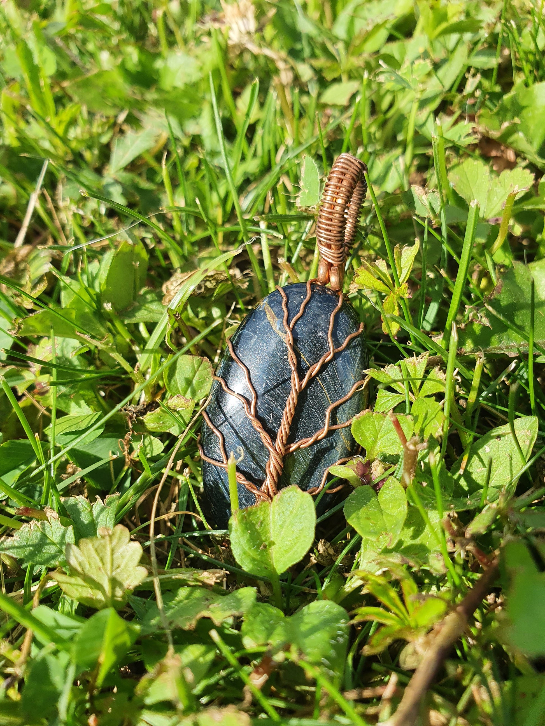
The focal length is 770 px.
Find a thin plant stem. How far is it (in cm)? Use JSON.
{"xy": [462, 268], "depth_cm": 11.3}
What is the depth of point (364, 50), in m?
0.159
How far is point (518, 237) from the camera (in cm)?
14.1
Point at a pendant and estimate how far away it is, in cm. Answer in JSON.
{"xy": [292, 375], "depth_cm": 11.3}
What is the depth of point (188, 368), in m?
0.126
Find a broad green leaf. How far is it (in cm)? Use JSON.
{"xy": [198, 608], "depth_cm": 9.9}
